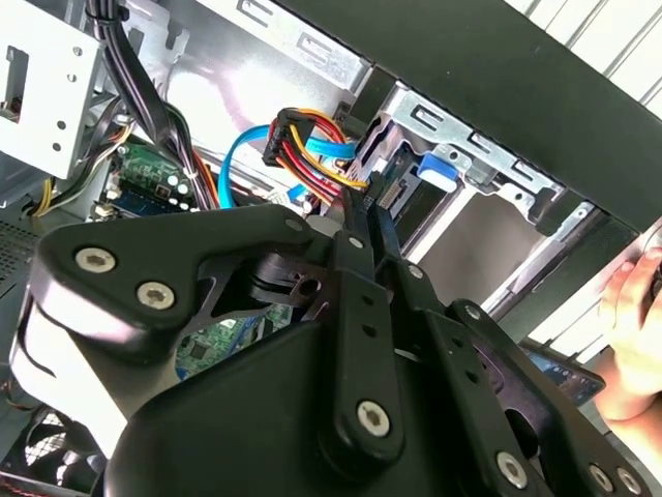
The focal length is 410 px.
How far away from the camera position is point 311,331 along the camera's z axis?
8.7cm

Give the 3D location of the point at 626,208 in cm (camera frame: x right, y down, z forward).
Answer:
(11.9, -1.5, 16.3)

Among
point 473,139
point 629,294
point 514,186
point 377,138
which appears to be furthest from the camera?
point 629,294

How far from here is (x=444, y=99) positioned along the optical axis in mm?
143

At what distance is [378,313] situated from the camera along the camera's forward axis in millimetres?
91

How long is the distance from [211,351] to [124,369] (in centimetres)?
38.5

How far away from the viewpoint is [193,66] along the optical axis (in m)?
0.30

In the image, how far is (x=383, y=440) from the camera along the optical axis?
0.06 meters

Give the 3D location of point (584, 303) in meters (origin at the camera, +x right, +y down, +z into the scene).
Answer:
(0.259, 0.059, 0.412)

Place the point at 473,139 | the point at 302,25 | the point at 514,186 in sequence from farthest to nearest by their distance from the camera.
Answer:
the point at 514,186 → the point at 473,139 → the point at 302,25

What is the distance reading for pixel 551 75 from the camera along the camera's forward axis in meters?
0.14

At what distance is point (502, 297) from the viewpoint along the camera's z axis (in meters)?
0.20

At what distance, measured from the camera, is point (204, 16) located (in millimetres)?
282

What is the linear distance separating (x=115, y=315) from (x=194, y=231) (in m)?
0.03

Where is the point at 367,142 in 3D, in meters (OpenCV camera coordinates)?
(0.021, -0.057, 0.226)

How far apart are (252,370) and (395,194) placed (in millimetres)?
129

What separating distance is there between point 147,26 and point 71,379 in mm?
228

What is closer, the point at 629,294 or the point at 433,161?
the point at 433,161

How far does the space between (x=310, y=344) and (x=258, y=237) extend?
1.18 inches

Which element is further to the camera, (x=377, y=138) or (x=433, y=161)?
(x=377, y=138)

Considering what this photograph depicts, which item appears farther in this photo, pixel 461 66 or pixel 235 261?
pixel 461 66

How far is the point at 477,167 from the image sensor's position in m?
0.18

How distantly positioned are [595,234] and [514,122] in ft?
0.21
